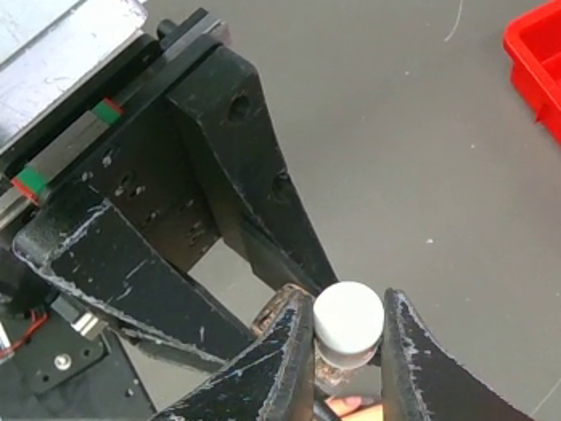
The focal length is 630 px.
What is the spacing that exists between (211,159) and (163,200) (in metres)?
0.026

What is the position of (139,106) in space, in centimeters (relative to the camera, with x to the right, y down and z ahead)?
(-3.4, -2.5, 15.8)

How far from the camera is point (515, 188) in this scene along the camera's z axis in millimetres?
577

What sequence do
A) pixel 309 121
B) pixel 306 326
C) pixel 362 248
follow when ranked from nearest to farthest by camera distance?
pixel 306 326, pixel 362 248, pixel 309 121

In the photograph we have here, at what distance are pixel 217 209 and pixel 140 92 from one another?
0.058 m

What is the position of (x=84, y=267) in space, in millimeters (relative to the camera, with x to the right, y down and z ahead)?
(-45, 13, 153)

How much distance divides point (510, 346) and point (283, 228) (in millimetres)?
406

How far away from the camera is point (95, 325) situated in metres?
0.222

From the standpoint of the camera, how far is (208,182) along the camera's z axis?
194mm

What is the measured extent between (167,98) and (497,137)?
501 millimetres

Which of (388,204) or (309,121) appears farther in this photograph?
(309,121)

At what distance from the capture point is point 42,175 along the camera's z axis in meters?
0.153

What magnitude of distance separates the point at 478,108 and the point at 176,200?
1.590 feet

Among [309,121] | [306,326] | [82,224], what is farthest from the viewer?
[309,121]

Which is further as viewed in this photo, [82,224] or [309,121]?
[309,121]

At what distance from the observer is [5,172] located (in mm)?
154

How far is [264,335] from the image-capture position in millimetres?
114

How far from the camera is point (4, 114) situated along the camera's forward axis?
108 mm

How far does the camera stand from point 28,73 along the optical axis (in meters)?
0.108

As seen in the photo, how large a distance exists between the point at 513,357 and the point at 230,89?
45.1 cm

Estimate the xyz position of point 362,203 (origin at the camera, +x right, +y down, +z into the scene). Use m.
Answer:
(0.079, -0.007, 0.597)

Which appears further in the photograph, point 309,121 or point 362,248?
point 309,121

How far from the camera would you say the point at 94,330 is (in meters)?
0.227
